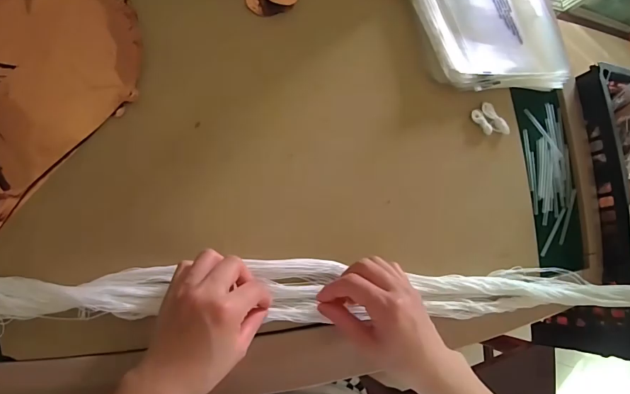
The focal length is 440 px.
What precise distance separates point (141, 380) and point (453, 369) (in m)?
0.25

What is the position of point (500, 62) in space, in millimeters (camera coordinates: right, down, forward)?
(224, -167, 478)

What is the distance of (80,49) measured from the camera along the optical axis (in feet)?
1.17

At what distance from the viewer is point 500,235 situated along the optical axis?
474 millimetres

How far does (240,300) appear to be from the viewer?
1.015 ft

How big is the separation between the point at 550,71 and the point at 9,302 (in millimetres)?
663

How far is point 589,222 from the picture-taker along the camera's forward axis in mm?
524

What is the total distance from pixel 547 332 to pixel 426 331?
49.7 centimetres

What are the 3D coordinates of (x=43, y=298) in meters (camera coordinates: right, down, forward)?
(-0.232, 0.081, 0.312)

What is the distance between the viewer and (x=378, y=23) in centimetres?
46.6

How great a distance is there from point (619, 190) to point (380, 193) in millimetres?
384

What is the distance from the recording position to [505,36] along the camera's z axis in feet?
1.61

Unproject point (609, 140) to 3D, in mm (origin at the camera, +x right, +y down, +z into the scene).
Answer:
(430, -95, 528)

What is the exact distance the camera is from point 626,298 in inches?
17.86

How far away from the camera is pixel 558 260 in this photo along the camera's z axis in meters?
0.50

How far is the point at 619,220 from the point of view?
524 millimetres
